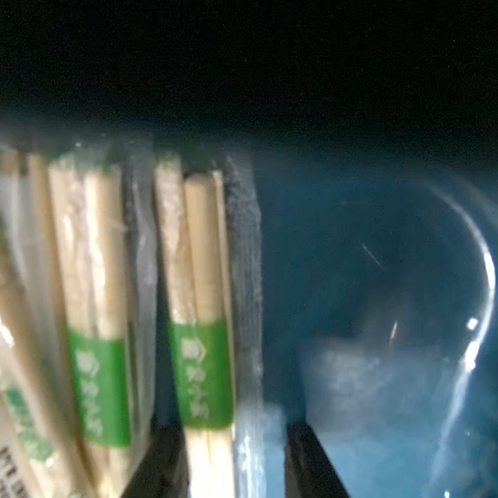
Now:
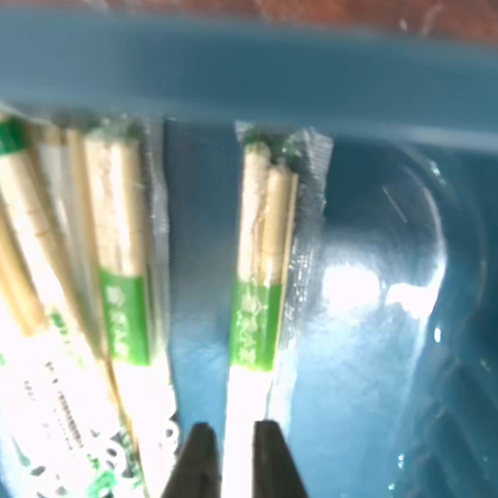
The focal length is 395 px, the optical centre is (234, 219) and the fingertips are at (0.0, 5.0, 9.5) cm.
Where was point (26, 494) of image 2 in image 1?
out of view
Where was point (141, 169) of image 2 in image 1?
[123, 206]
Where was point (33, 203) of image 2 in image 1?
out of view
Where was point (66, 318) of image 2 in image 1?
[26, 394]
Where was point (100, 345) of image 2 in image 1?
[68, 422]
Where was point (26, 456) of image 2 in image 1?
out of view
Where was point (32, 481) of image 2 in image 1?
out of view
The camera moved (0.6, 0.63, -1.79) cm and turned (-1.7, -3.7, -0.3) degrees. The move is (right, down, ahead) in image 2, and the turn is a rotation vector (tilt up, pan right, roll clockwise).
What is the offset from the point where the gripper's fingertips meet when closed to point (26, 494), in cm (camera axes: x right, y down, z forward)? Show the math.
In image 1: out of view, so can't triangulate
Estimated depth ≈ 12.6 cm
Right of the camera ≈ -6.7 cm
Down from the camera ≈ 8.3 cm
From the fingertips = (right, down, depth) − fingertips = (-6.7, 8.3, 12.6) − (0.0, 5.0, 9.5) = (-6.7, 3.3, 3.1) cm
Between the fingers? no
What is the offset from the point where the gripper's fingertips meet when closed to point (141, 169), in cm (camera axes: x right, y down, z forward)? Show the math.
In image 1: (123, 206)
Lens distortion: small, but non-square pixels can throw off triangulation
Estimated depth ≈ 9.0 cm
Right of the camera = (x − centre x) × depth ÷ focal length = (141 − 234) × 9.0 ÷ 395 = -2.1 cm
Down from the camera = (y − centre y) × depth ÷ focal length = (169 − 219) × 9.0 ÷ 395 = -1.1 cm
From the fingertips = (right, down, depth) − fingertips = (-2.1, -1.1, 9.0) − (0.0, 5.0, 9.5) = (-2.1, -6.1, -0.5) cm
Between the fingers? no
